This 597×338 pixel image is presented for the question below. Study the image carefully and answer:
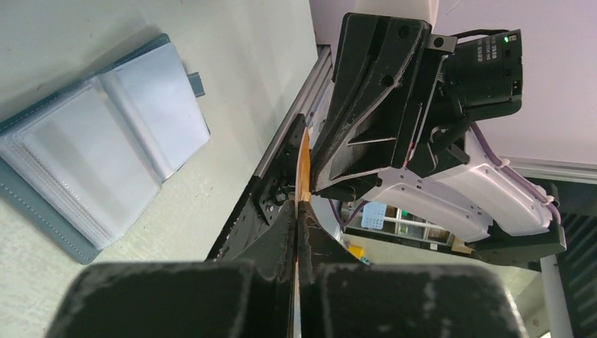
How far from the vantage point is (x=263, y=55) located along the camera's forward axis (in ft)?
1.339

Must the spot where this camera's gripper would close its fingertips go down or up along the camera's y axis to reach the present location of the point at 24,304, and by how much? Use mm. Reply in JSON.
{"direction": "down", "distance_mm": 63}

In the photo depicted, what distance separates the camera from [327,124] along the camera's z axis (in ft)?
0.609

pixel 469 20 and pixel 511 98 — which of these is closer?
pixel 511 98

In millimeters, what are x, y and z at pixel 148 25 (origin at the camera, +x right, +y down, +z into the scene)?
(-119, -114, 236)

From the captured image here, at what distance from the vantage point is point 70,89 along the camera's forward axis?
18.6 centimetres

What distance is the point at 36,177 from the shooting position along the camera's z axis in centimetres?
16.6

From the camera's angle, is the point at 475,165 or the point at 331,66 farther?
the point at 331,66

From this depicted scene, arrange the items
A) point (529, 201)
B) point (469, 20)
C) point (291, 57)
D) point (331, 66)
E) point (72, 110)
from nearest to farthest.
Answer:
point (72, 110) < point (529, 201) < point (291, 57) < point (469, 20) < point (331, 66)

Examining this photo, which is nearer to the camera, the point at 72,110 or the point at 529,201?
the point at 72,110

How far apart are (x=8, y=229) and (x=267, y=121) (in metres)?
0.315

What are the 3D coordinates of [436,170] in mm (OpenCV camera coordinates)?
(154, 0, 339)

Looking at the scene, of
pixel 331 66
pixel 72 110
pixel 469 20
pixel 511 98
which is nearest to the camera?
pixel 72 110

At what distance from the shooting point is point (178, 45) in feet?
0.876

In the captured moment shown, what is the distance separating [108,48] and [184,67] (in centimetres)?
7.4

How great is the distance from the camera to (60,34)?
0.181m

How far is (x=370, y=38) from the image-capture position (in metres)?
0.197

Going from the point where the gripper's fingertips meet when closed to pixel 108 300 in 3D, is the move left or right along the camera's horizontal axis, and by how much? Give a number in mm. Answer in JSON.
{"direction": "left", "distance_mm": 18}

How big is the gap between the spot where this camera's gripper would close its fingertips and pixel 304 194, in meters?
0.012

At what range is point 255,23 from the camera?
379mm

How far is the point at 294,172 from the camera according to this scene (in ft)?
1.558

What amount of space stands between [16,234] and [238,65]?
260 mm

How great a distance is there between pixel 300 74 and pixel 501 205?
365 millimetres

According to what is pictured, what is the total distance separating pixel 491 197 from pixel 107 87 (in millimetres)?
411

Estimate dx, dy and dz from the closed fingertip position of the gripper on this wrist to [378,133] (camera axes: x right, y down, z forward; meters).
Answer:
(0.056, -0.044, 0.062)

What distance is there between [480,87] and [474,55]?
2.6cm

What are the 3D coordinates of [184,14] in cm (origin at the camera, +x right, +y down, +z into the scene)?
(-10.4, -13.9, 26.8)
